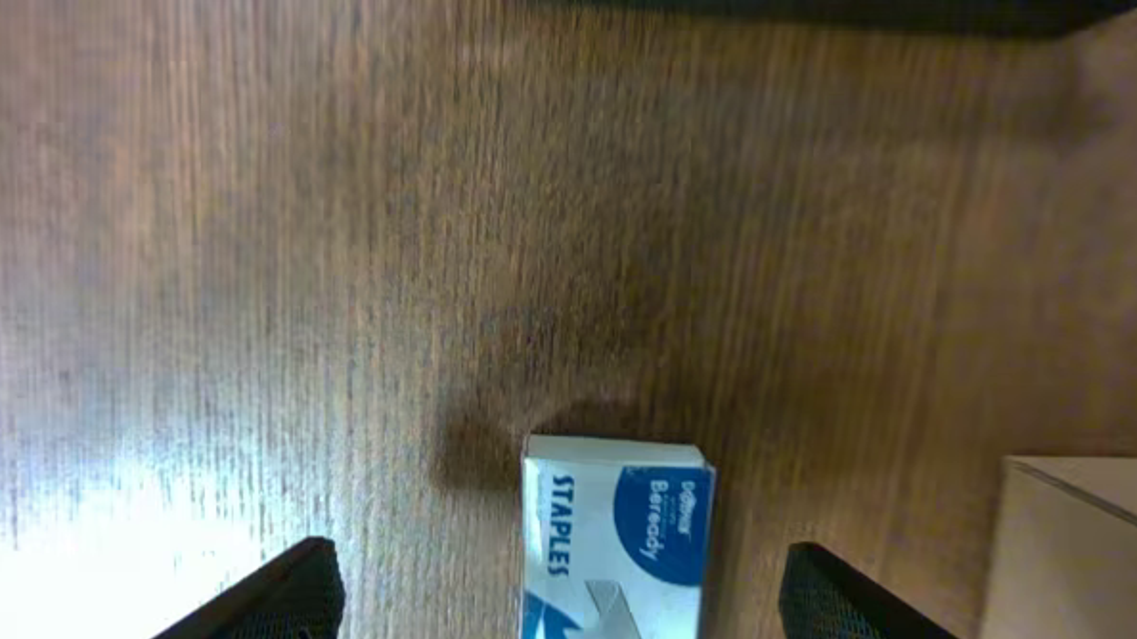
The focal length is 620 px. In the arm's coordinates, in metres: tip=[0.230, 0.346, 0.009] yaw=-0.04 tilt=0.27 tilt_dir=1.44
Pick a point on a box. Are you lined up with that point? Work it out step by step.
Box: at (617, 494)
Spot straight below the gripper: (561, 550)
Offset right in the picture ~ 0.009 m
Offset up in the picture ~ 0.009 m
Picture right, in the arm's axes = (cos(yaw), sin(yaw)) = (cos(-0.04), sin(-0.04)) = (0.999, -0.040)
Picture up, in the arm's axes = (-sin(yaw), cos(yaw)) = (0.040, 0.999)
Move = offset right * picture right + offset up * picture up = 0.009 * (0.999, -0.040) + 0.009 * (0.040, 0.999) = (0.009, 0.009) m
Goal = tip + move = (0.230, 0.346) + (0.009, 0.009) = (0.239, 0.355) m
Length of the move = sqrt(0.009**2 + 0.009**2) = 0.013 m
Lined up (within 0.02 m)? 0.013 < 0.02, so yes
